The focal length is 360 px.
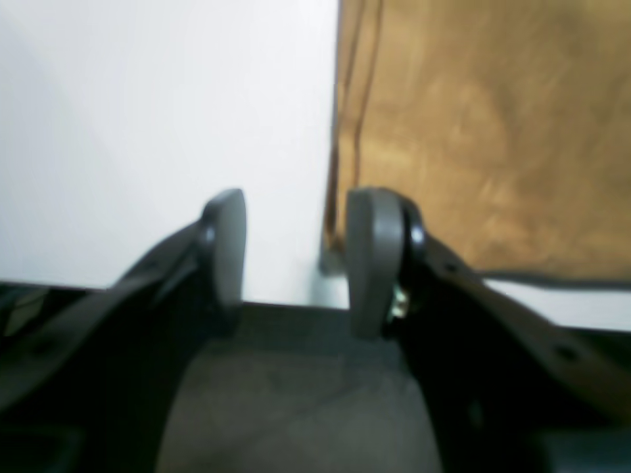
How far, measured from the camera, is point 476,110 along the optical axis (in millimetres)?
155

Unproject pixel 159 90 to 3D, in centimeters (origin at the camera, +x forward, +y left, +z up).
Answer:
(16.2, 7.2, 6.7)

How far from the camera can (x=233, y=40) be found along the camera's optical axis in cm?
15.5

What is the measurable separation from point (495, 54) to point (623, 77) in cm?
5.2

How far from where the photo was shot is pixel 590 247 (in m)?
0.166

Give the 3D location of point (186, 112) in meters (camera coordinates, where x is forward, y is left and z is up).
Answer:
(0.164, 0.060, 0.058)

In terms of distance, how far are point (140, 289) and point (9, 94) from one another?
0.544ft

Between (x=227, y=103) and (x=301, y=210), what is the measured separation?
59 mm

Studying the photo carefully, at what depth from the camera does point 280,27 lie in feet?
0.501

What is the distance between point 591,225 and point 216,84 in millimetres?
180

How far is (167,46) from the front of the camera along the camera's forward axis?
0.157 m

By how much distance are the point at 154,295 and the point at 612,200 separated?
18.8cm

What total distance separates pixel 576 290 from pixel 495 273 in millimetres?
39

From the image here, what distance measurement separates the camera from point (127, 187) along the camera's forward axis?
0.174 metres

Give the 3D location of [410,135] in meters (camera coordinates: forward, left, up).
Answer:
(0.157, -0.041, 0.044)

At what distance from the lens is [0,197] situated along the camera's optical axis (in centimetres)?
17.8

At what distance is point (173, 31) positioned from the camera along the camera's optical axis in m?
0.155

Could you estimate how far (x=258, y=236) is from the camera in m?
0.176
